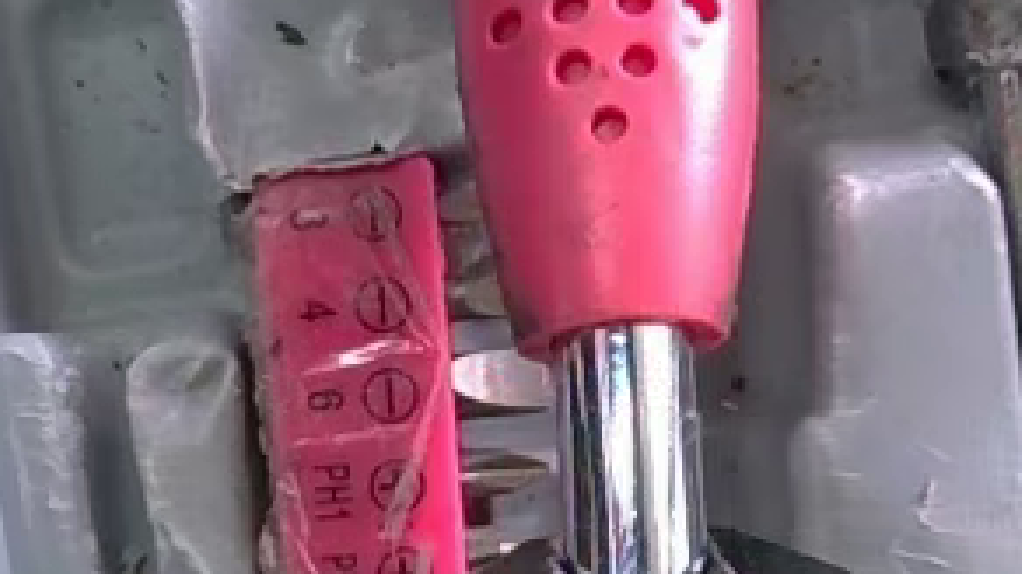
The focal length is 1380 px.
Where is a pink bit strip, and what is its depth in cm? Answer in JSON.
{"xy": [344, 477], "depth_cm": 11.9}
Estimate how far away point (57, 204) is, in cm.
12.9
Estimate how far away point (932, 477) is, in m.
0.116
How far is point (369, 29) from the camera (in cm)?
11.6
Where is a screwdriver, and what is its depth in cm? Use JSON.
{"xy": [1009, 159], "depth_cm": 11.7}
